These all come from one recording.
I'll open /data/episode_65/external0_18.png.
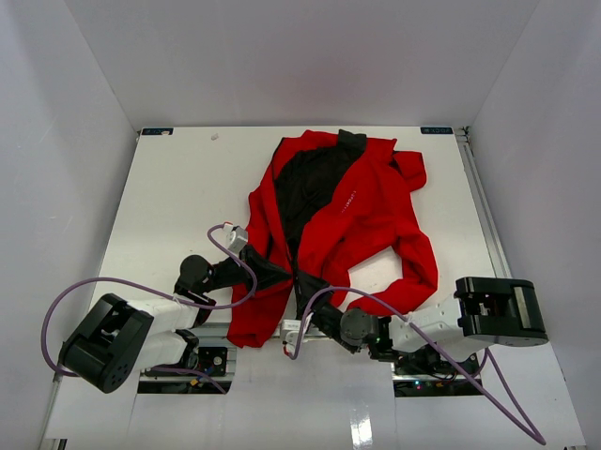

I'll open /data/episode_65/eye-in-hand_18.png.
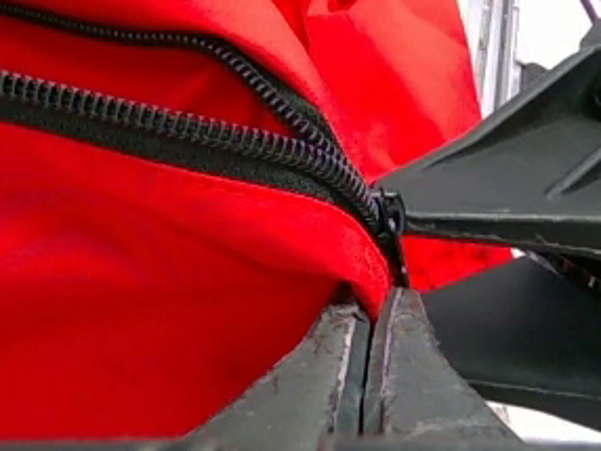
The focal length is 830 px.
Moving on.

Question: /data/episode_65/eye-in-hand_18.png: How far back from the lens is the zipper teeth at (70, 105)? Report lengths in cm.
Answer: 13.0 cm

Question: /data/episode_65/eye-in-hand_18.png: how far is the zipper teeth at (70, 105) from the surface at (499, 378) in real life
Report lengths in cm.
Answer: 9.8 cm

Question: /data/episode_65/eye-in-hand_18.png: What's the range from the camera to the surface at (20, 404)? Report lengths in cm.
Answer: 15.6 cm

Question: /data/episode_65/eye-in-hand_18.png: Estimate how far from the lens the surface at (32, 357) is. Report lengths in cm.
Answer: 15.3 cm

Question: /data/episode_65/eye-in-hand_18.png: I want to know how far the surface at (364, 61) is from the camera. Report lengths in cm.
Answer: 40.6 cm

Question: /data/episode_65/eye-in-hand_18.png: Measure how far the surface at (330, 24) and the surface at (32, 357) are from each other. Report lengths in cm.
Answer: 30.3 cm

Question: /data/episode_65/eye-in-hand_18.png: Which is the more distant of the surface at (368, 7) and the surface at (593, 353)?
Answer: the surface at (368, 7)

